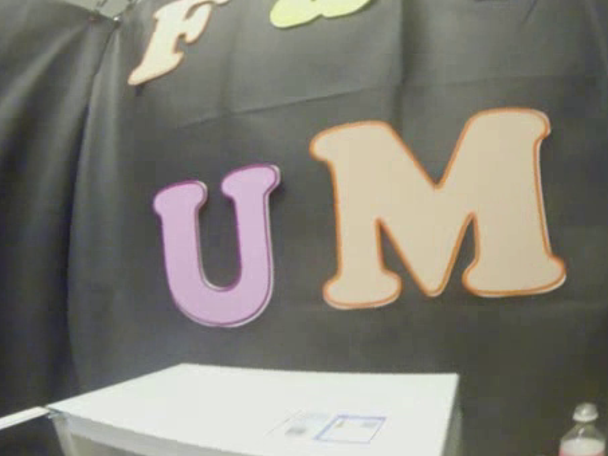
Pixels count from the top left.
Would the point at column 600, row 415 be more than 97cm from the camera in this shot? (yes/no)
No
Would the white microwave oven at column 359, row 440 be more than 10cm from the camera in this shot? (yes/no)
Yes
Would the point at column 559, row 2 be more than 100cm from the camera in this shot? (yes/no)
No
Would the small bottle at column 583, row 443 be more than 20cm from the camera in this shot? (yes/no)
Yes
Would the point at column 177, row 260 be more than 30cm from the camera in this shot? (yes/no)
Yes
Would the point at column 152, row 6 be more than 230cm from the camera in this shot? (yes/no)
No
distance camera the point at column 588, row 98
52cm
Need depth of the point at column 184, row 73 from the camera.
87cm
